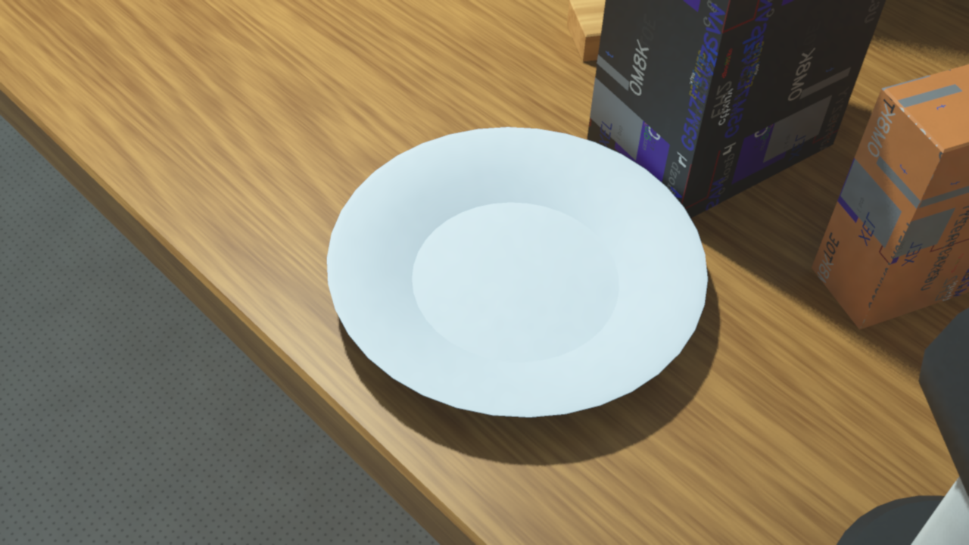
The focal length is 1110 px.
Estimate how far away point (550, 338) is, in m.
0.423
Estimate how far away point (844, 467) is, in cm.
39.5
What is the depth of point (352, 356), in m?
0.420
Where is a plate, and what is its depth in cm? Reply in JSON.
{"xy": [517, 272], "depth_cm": 44.4}
